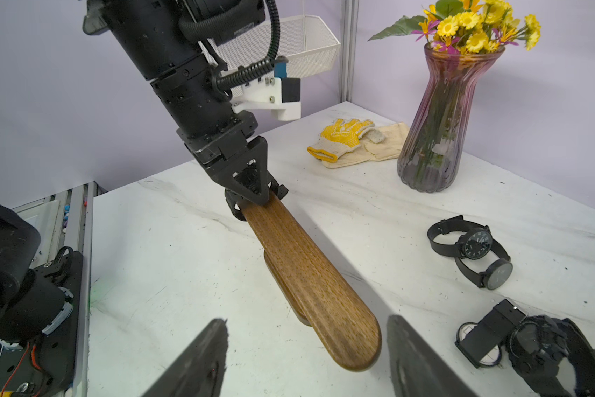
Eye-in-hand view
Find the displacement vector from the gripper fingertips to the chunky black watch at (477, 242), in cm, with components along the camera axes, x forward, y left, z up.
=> 20.8, -22.3, -0.7
